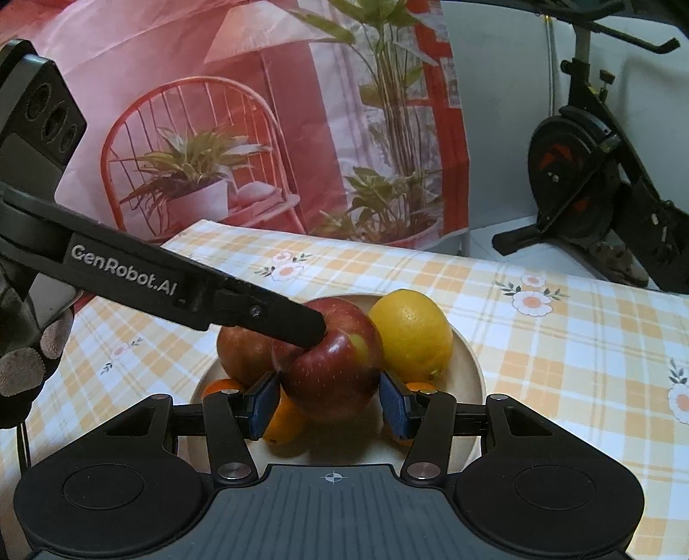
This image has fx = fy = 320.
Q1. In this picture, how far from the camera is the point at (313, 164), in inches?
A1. 27.3 in.

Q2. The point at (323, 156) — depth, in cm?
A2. 68.9 cm.

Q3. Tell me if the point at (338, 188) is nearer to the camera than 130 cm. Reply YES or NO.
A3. YES.

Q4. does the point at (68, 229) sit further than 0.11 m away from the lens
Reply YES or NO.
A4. NO.

